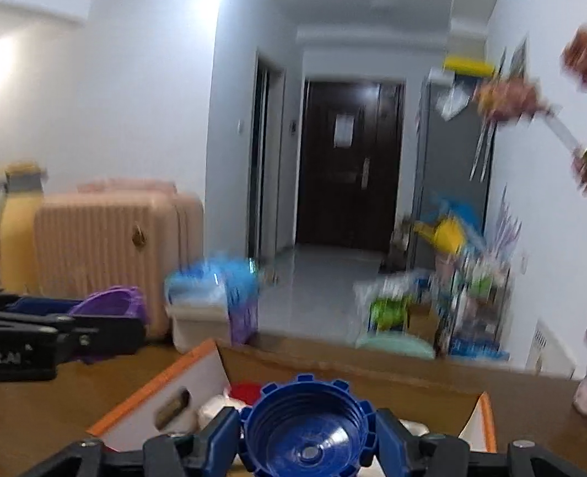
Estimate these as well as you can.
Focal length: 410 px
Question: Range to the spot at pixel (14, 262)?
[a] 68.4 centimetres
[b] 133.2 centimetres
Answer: a

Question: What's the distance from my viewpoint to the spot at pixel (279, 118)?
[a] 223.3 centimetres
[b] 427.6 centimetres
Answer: b

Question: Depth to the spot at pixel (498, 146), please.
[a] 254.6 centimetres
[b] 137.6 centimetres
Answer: a

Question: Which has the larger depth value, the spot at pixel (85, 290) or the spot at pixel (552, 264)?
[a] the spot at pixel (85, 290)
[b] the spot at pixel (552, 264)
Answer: b

